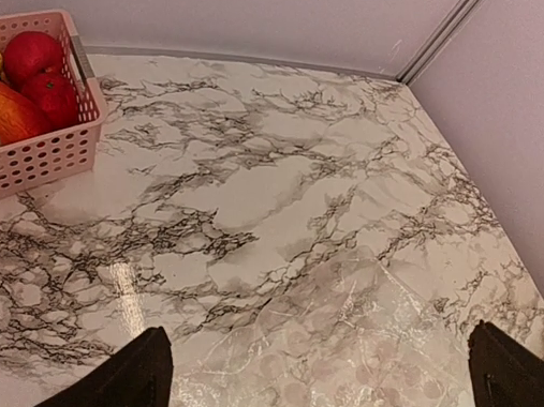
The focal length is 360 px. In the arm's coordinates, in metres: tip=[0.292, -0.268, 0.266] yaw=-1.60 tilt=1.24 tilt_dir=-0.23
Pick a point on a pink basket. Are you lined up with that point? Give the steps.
Pink basket: at (13, 168)
Spot straight below the gripper: (175, 402)
Offset right in the image: about -0.204 m
Offset up in the image: about 0.147 m
Image right, in the arm's axes = (cos(yaw), sin(yaw)) = (cos(-1.60), sin(-1.60)) = (-0.029, -1.000)
Image up, in the arm's axes = (-sin(yaw), cos(yaw)) = (1.000, -0.029)
Move = offset right * image right + offset up * image up = -0.204 * (-0.029, -1.000) + 0.147 * (1.000, -0.029) = (0.153, 0.200) m
New position = tip + move = (0.292, -0.268) + (0.153, 0.200) = (0.445, -0.068) m
Distance to move = sqrt(0.153^2 + 0.200^2) = 0.252 m
Lined up (within 0.02 m)? 0.252 >= 0.02, so no
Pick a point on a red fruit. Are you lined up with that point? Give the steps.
Red fruit: at (32, 53)
Spot straight below the gripper: (175, 402)
Offset right in the image: about -0.265 m
Offset up in the image: about 0.282 m
Image right, in the arm's axes = (cos(yaw), sin(yaw)) = (cos(-1.60), sin(-1.60)) = (-0.029, -1.000)
Image up, in the arm's axes = (-sin(yaw), cos(yaw)) = (1.000, -0.029)
Move = offset right * image right + offset up * image up = -0.265 * (-0.029, -1.000) + 0.282 * (1.000, -0.029) = (0.290, 0.257) m
New position = tip + move = (0.292, -0.268) + (0.290, 0.257) = (0.582, -0.011) m
Distance to move = sqrt(0.290^2 + 0.257^2) = 0.387 m
Lined up (within 0.02 m)? 0.387 >= 0.02, so no
